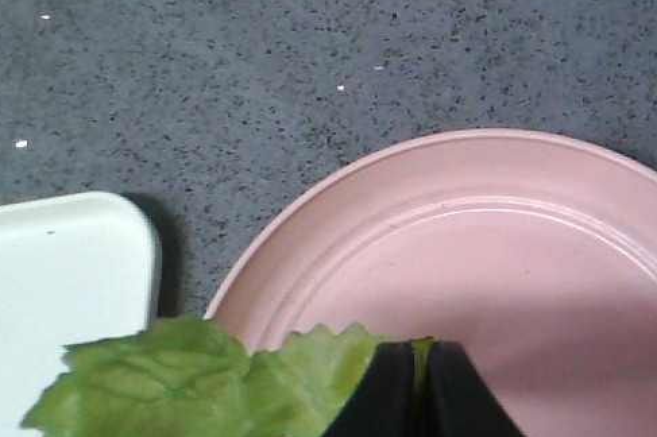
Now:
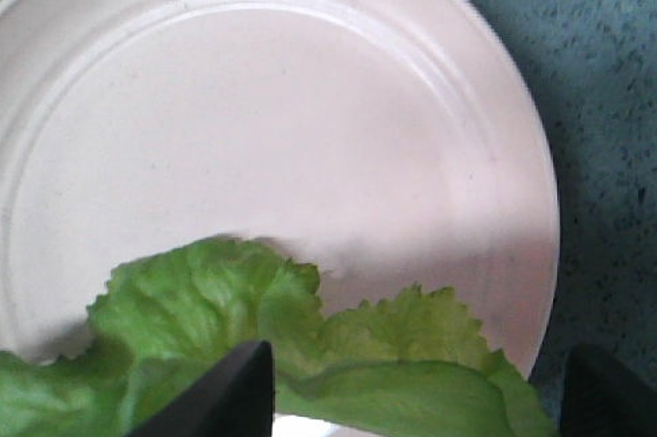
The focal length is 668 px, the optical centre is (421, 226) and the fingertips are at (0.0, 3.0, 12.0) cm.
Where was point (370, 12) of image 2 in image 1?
[618, 224]
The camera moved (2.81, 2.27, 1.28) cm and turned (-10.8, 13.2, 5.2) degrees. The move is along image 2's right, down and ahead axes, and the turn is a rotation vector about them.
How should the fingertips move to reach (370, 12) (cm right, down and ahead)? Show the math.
In image 1: (618, 224)
Lens distortion: small
Without the rotation = (618, 224) rotated by (10.8, -13.2, -5.2) degrees = (454, 88)
Shift in x = 454 - 370 = 84 px
Pixels from centre = 454 - 421 = 33 px
Depth = (focal length × move right - pixels from centre × move ahead) / shift = (668 × 2.81 - 33 × 1.28) / 84 = (1877.08 - 42.24) / 84 = 1834.84 / 84 = 21.8 cm
Right of the camera = (x - centre x) × depth / focal length = (370 - 421) × 21.8 / 668 = -1.7 cm
Down from the camera = (y - centre y) × depth / focal length = (12 - 226) × 21.8 / 668 = -7.0 cm
Offset = (right, down, depth) - fingertips = (-1.7, -7.0, 21.8) - (0.0, 3.0, 12.0) = (-1.7, -10.0, 9.8) cm
Between the fingers? no
